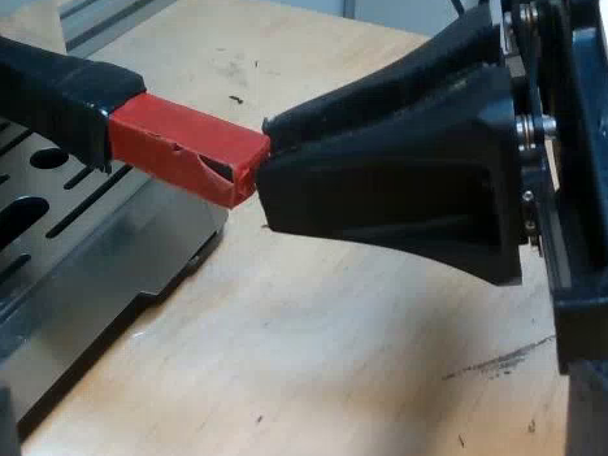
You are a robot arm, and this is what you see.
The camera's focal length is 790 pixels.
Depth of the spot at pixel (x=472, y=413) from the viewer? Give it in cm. 34.5 cm
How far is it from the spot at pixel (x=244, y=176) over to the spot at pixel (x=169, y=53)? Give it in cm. 41.2 cm
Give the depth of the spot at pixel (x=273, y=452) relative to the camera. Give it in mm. 325 mm
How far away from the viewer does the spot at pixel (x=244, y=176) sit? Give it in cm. 22.4 cm
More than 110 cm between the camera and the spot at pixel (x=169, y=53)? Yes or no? No
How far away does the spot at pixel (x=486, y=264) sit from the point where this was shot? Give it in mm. 215 mm
